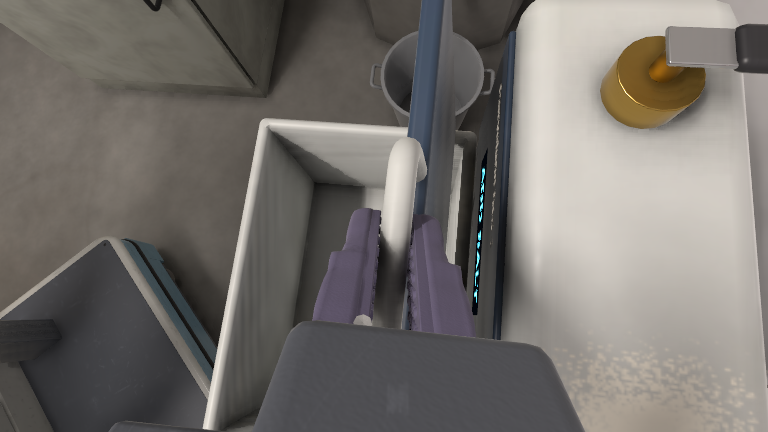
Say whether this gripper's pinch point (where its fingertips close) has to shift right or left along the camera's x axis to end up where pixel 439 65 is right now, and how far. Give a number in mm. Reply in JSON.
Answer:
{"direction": "right", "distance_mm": 23}

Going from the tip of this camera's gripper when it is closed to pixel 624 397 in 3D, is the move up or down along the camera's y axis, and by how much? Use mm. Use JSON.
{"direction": "down", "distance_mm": 74}

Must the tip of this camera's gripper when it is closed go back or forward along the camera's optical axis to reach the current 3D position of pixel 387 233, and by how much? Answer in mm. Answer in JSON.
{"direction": "back", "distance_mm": 22}

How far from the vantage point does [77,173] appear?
130.9 centimetres

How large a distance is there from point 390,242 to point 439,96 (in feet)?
0.35

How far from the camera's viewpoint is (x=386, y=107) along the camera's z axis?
1.27 m

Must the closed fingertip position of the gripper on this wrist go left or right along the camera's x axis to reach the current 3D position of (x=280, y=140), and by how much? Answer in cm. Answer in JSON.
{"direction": "left", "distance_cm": 12.8}

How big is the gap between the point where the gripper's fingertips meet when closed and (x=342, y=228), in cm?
48.3

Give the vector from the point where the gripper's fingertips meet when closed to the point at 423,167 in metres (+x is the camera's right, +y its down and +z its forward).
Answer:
(0.013, -0.026, 0.010)

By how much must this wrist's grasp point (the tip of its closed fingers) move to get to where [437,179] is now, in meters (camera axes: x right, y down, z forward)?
(0.027, -0.027, 0.075)

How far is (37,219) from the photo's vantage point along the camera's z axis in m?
1.29

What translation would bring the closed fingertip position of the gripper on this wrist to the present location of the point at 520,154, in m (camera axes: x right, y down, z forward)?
(0.069, -0.039, 0.056)

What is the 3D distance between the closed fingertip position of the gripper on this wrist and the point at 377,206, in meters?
0.48

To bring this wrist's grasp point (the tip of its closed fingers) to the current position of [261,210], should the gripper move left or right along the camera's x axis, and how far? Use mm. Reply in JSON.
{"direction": "left", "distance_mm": 140}

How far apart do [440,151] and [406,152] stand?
0.10 meters

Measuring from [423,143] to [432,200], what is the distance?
1.49 inches

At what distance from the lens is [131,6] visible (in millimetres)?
916

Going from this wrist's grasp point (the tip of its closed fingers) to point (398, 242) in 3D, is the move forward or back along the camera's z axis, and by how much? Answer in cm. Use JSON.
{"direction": "back", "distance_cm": 2.4}

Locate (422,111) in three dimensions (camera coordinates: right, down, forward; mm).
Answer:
(18, -49, 197)

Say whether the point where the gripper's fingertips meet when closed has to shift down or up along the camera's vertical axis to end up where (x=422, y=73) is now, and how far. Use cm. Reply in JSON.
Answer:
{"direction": "up", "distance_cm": 7.4}
